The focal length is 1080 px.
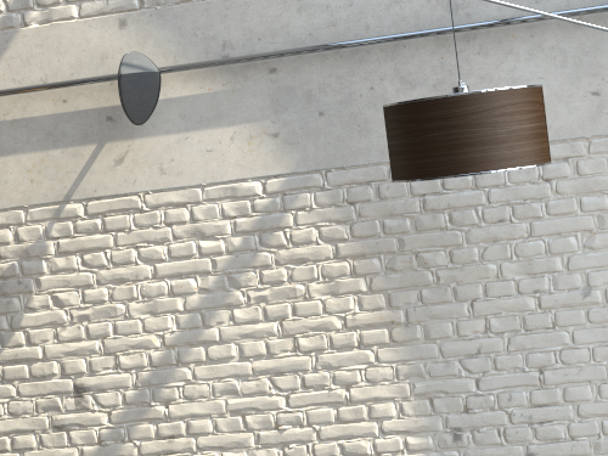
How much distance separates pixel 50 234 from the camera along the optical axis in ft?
15.6

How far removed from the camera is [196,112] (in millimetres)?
4626

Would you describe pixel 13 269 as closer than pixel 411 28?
No

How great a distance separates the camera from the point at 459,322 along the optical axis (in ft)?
14.9

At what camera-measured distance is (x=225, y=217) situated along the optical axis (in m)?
4.65

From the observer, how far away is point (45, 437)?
485cm

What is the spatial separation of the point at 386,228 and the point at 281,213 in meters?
0.45

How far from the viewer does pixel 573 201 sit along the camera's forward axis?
444 cm

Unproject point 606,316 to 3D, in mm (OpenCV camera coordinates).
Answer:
(1245, 365, 4463)

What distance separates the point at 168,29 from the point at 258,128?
579 millimetres

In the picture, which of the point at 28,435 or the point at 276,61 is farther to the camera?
the point at 28,435

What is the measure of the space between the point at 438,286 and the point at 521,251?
374 millimetres

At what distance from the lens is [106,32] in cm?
465

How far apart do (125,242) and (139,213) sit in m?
0.14

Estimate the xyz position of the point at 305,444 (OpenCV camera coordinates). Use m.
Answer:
(0.01, 0.93, 4.69)

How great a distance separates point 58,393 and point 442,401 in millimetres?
1695

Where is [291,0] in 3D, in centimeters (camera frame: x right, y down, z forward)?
(-5, -96, 453)

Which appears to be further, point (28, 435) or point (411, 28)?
point (28, 435)

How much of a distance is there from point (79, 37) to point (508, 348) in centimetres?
228

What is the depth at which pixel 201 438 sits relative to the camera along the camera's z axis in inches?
187

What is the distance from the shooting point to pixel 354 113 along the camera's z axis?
4535 millimetres
